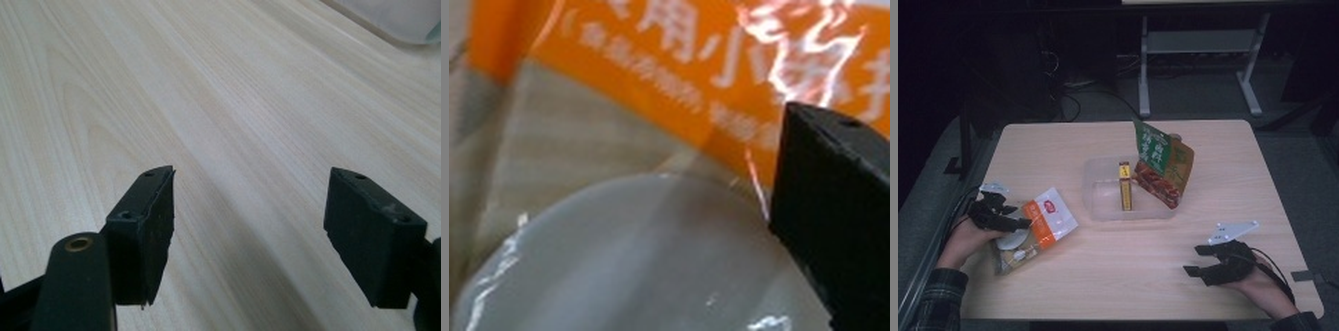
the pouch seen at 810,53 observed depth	13.5cm
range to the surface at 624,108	11.5cm
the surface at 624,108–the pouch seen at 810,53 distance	4.3cm
